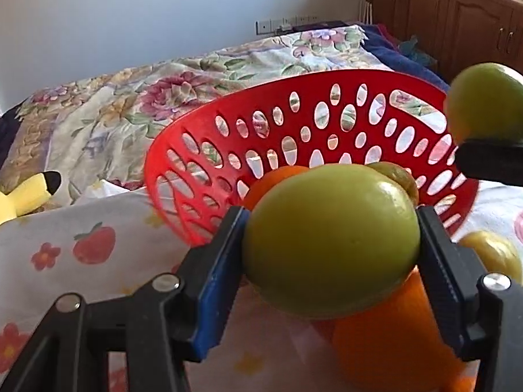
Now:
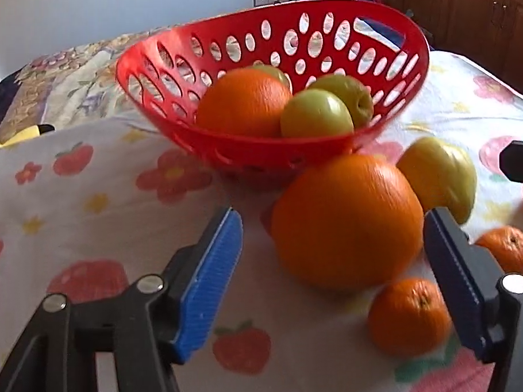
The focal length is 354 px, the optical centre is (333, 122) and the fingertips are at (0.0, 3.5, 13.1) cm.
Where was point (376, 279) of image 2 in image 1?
[438, 384]
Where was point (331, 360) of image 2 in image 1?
out of view
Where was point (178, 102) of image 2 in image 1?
[208, 192]
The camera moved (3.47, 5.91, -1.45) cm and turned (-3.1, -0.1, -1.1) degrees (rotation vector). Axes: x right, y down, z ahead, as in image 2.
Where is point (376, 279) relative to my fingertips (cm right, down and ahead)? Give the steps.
Match in image 1: (438, 384)
Lens distortion: too large to triangulate
Estimated depth ≈ 17.7 cm
Right of the camera ≈ 2.3 cm
Down from the camera ≈ 8.4 cm
From the fingertips = (right, down, depth) - fingertips = (2.3, 8.4, 17.7) - (0.0, 3.5, 13.1) = (2.3, 4.9, 4.6) cm
Between the fingers? no
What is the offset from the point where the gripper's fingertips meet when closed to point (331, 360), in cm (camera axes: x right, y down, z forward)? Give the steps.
Match in image 1: out of view, so can't triangulate
Estimated depth ≈ 16.7 cm
Right of the camera ≈ -0.1 cm
Down from the camera ≈ 13.4 cm
From the fingertips = (right, down, depth) - fingertips = (-0.1, 13.4, 16.7) - (0.0, 3.5, 13.1) = (-0.1, 9.9, 3.6) cm
Between the fingers? no
